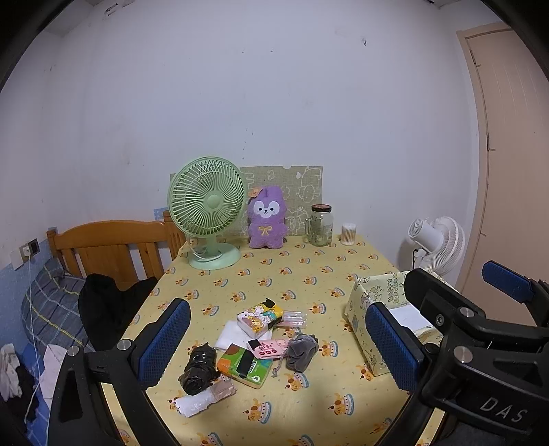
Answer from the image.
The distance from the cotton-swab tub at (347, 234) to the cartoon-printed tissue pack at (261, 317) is 0.516 m.
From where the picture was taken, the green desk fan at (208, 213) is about 0.509 m away.
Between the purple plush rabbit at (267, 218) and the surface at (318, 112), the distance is 0.455 m.
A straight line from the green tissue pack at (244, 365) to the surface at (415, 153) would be 1.030 m long.
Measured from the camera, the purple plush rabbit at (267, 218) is 0.716 m away.
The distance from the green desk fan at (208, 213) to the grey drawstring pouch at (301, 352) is 0.387 m.
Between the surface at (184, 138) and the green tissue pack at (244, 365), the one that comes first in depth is the green tissue pack at (244, 365).
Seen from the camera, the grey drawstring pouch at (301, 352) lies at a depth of 0.278 m.
